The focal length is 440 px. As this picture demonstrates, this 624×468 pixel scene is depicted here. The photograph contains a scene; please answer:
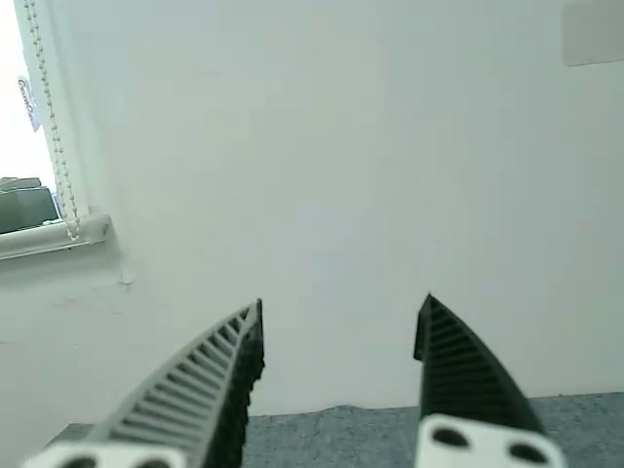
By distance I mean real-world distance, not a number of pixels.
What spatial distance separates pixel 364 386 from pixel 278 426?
10.9cm

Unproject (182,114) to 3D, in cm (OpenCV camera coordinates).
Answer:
(-14.2, -13.4, 49.3)

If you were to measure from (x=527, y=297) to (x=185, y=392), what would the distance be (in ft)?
1.488

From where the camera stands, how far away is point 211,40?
0.473m

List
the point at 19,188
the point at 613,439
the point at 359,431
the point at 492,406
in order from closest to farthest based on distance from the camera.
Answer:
the point at 492,406, the point at 613,439, the point at 359,431, the point at 19,188

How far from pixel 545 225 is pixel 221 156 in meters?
0.351

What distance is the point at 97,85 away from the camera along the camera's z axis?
502 millimetres

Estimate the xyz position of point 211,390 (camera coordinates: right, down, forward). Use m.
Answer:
(-0.020, 0.032, 0.090)

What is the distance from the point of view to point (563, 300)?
18.03 inches

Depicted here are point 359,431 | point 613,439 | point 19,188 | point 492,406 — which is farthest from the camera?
point 19,188

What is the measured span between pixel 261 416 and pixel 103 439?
49.5 centimetres

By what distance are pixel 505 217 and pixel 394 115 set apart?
0.156 m

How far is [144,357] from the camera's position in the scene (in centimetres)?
55.7

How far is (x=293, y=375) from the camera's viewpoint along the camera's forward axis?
1.722ft

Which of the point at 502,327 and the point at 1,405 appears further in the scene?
the point at 1,405

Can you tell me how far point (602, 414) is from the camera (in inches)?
16.80

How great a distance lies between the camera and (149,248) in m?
0.529

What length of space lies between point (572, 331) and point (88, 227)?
54.8 centimetres

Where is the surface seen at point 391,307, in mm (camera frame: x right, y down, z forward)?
(91, 81, 491)

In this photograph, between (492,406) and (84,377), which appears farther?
(84,377)

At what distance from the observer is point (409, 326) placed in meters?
0.491

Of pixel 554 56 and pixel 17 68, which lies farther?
pixel 17 68

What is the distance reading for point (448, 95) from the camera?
17.51 inches
